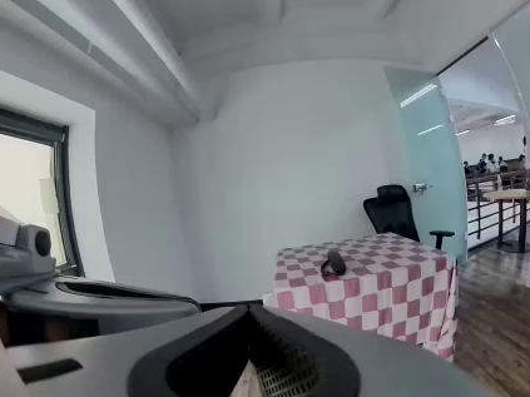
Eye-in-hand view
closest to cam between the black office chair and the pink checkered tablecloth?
the pink checkered tablecloth
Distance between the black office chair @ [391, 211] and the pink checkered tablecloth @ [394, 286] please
123 centimeters
